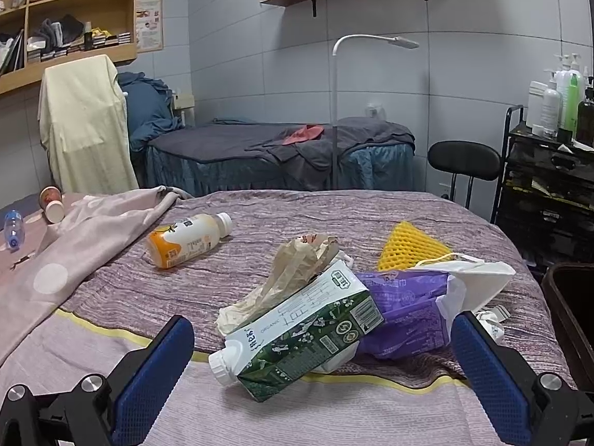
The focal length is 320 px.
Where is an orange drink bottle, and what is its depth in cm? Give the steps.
Position in the image: (186, 241)
Edge pixels: (183, 219), (196, 258)
Size in pixels = sqrt((196 - 183)^2 + (258 - 219)^2) = 41 px
Actual size ≈ 6.2 cm
Distance from the camera = focal length * actual size / size in pixels = 320 * 6.2 / 41 = 48.4 cm
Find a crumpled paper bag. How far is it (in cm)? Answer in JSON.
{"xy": [292, 272], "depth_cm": 23.8}
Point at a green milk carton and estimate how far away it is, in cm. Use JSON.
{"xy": [308, 335], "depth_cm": 21.1}
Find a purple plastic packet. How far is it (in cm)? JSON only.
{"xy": [406, 319], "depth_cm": 24.6}
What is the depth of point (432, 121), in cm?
134.0
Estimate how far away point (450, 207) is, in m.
0.527
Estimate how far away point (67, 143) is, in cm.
108.8
